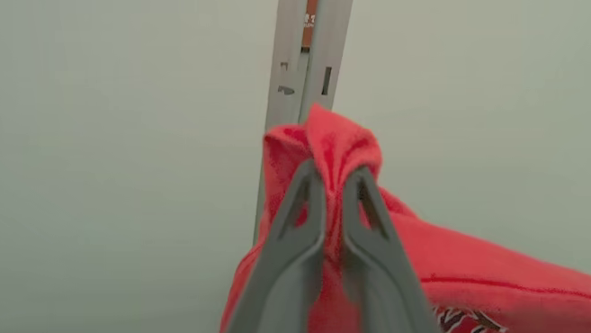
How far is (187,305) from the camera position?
61.1 cm

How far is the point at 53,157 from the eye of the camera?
468 mm

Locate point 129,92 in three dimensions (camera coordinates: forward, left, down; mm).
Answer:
(452, 170, -77)

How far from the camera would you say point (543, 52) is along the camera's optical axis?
1.767 ft

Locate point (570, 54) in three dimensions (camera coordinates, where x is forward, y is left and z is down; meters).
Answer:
(0.550, -0.361, -0.147)

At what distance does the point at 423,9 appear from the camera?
1.563 feet

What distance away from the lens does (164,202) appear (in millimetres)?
524

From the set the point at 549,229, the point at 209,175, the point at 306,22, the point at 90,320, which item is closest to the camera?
the point at 306,22

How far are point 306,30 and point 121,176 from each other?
26.0 cm

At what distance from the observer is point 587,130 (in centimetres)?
62.1

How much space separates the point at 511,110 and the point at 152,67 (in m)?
0.452

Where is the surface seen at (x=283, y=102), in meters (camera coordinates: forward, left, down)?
(0.495, 0.013, -0.073)

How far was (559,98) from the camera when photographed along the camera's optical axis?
580mm

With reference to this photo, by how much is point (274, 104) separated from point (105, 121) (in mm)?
179

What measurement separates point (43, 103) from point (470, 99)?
0.486 meters

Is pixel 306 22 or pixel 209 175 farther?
pixel 209 175

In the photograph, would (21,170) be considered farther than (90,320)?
No

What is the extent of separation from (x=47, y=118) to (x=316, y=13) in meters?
0.295

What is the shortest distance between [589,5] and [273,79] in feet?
1.341

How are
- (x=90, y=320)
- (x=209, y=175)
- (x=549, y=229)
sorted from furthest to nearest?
(x=549, y=229), (x=90, y=320), (x=209, y=175)

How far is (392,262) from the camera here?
0.248ft

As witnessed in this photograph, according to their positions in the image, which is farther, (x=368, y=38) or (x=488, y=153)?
(x=488, y=153)

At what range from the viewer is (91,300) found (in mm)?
569
